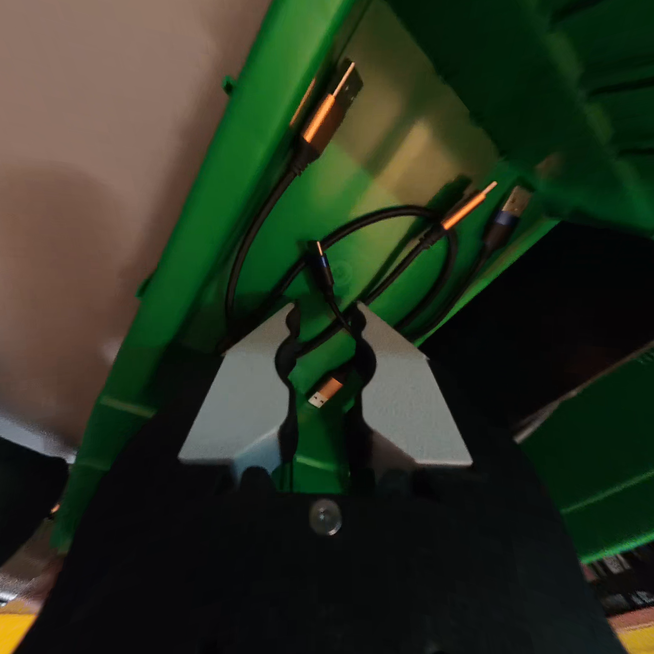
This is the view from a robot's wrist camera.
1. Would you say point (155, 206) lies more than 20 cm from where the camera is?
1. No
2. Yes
1.
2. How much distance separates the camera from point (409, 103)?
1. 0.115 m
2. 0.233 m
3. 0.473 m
1.
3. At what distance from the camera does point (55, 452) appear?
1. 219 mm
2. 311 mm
1.
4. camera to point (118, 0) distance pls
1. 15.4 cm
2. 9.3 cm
2.
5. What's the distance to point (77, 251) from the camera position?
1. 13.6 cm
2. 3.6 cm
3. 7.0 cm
1.
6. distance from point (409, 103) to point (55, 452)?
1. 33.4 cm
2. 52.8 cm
1.
